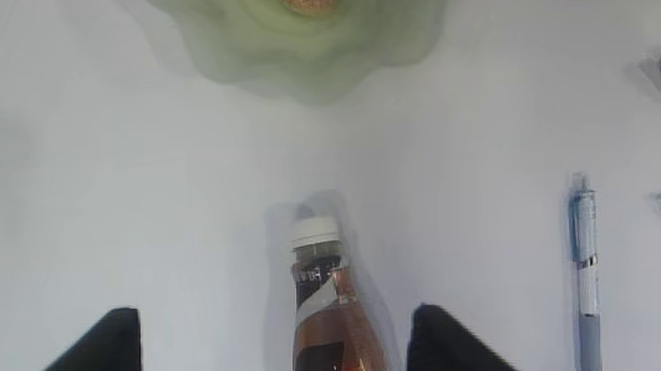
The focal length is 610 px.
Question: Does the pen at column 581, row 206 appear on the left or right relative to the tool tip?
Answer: right

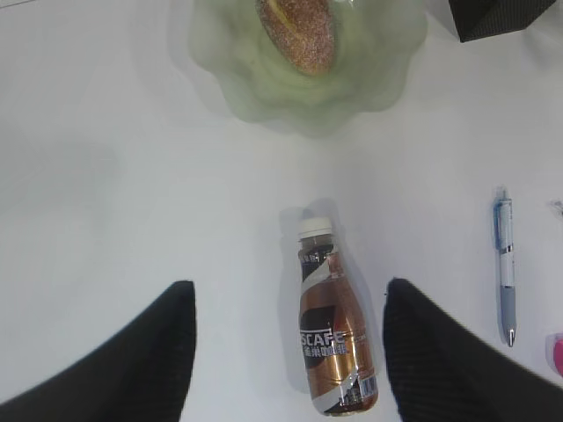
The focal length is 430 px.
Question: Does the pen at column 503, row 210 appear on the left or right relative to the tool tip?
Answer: right

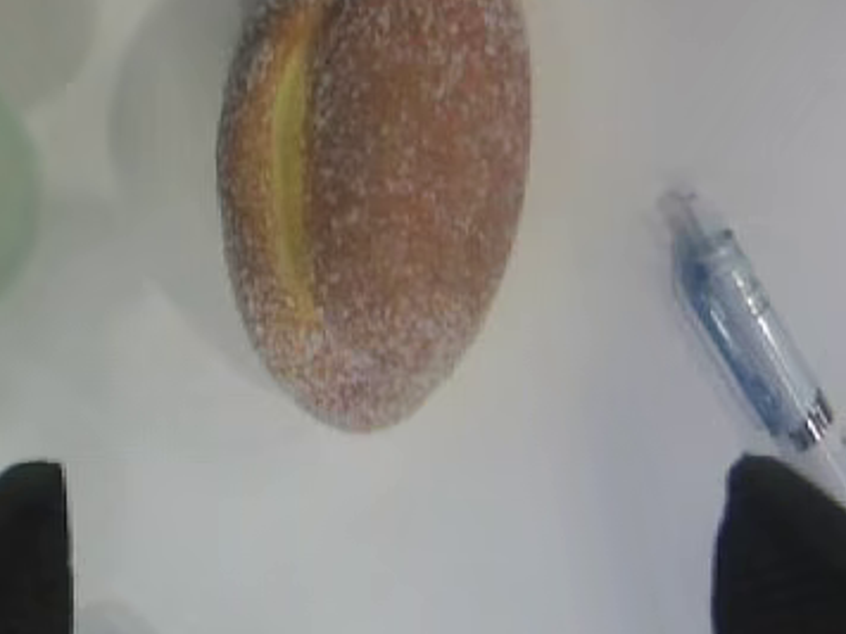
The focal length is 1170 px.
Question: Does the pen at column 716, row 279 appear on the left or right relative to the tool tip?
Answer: right

